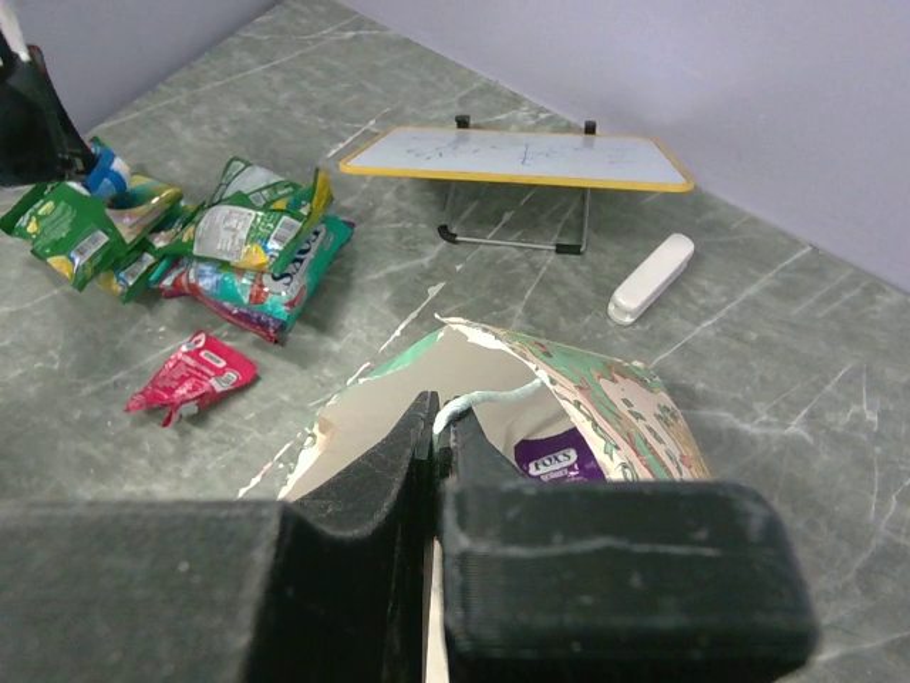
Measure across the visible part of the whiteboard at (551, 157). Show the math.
Physical span ≈ 29.7 cm
Opposite edges: (362, 147), (679, 165)
Apparent span = √((679 - 362)² + (165 - 147)²) = 318 px
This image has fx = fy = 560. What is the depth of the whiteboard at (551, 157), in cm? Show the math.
Depth = focal length × physical span / apparent span = 560 × 29.7 / 318 = 52.3 cm
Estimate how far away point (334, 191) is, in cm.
63.7
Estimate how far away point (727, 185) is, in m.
0.61
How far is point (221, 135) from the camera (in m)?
0.69
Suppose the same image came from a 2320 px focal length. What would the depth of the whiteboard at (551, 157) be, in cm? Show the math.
Depth = focal length × physical span / apparent span = 2320 × 29.7 / 318 = 216.7 cm
